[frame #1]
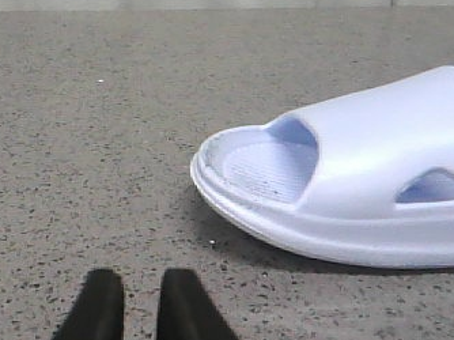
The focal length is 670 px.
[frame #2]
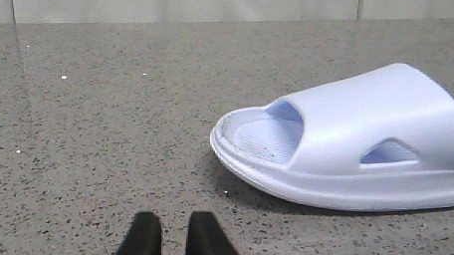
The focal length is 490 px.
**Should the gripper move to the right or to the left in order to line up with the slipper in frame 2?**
right

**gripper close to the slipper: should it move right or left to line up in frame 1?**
right

